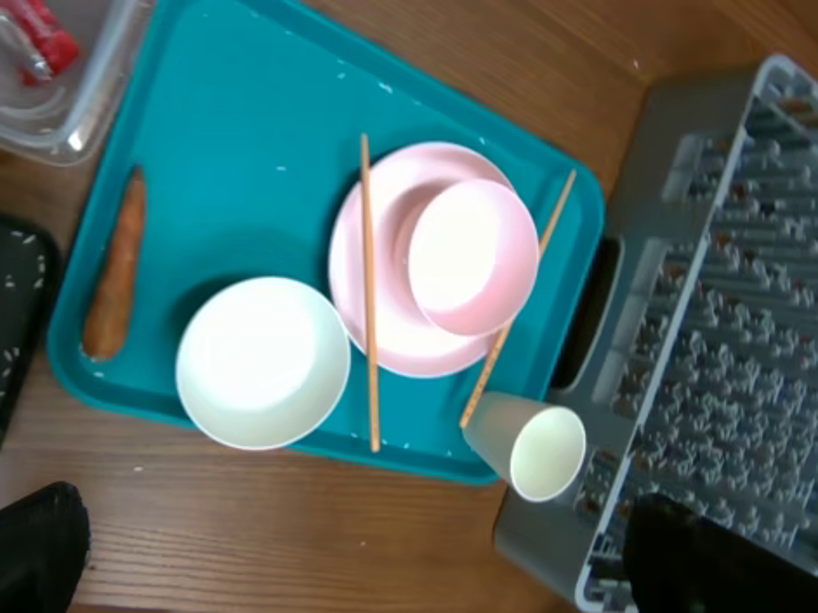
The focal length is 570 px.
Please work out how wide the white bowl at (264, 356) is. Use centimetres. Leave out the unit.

11.8

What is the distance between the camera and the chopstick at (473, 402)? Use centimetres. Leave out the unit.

47.6

